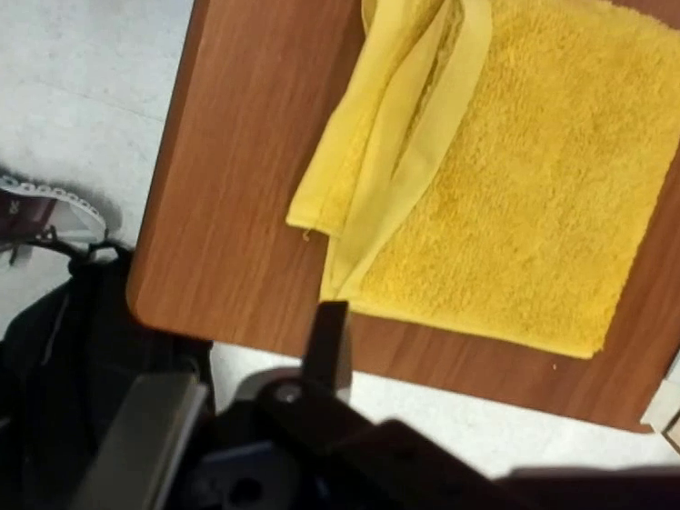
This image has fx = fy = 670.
> camera to the towel at <536, 164> distance pls
I need it in inches. Round it. Answer "n/a" if you can't see it.
Maybe 13 inches.
> how far away is the spot at <370, 30> from the camera in this shot
I need it in inches. Round it.
The camera is 11 inches from the spot at <370, 30>.
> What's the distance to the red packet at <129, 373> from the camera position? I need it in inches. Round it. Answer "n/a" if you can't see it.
n/a
> Find the real distance, not the image one, between the spot at <255, 242> and the spot at <253, 51>. I need it in inches. Round it.
It's about 4 inches.
